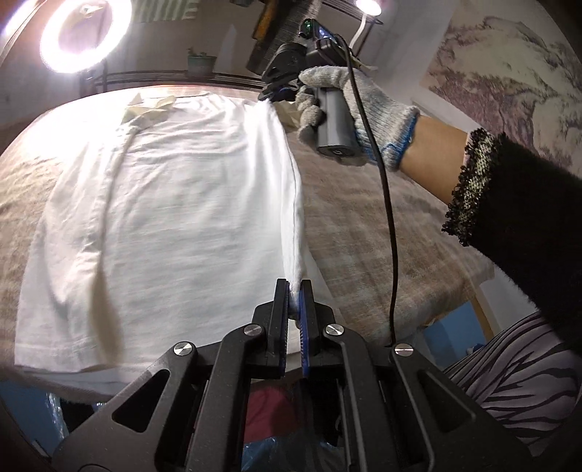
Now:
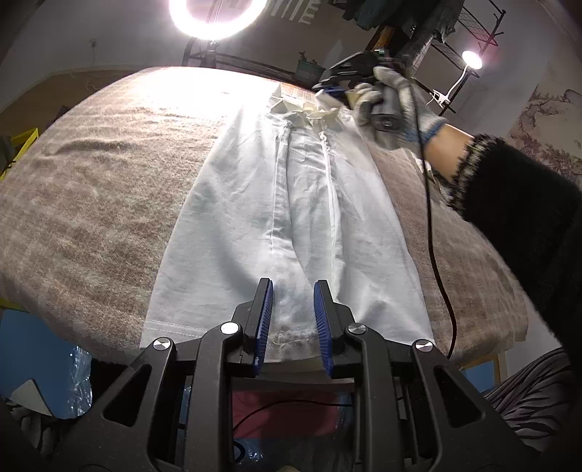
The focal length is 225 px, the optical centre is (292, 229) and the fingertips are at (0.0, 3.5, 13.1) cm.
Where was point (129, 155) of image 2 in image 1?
[10, 214]
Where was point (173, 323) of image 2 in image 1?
[25, 343]
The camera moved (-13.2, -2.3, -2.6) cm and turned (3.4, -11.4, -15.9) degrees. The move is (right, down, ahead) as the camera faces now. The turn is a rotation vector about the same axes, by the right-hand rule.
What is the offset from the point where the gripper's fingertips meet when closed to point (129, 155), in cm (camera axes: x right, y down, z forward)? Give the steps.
Same point in image 1: (10, 214)
Lens distortion: too large to triangulate
Depth by eye ≈ 19.4 cm
Right of the camera ≈ -18.3 cm
Down from the camera ≈ -8.4 cm
Offset = (right, down, depth) - fingertips = (-18.3, -8.4, 19.4) - (0.0, 3.5, 13.1) = (-18.3, -11.9, 6.3) cm
Would closing now pinch that exact spot? no
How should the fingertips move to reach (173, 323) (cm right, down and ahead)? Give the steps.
Same point in image 1: (25, 343)
Lens distortion: too large to triangulate
Depth by eye ≈ 11.1 cm
Right of the camera ≈ -7.0 cm
Down from the camera ≈ 5.5 cm
Offset = (right, down, depth) - fingertips = (-7.0, 5.5, 11.1) - (0.0, 3.5, 13.1) = (-7.0, 2.0, -2.0) cm
Would closing now pinch that exact spot? no
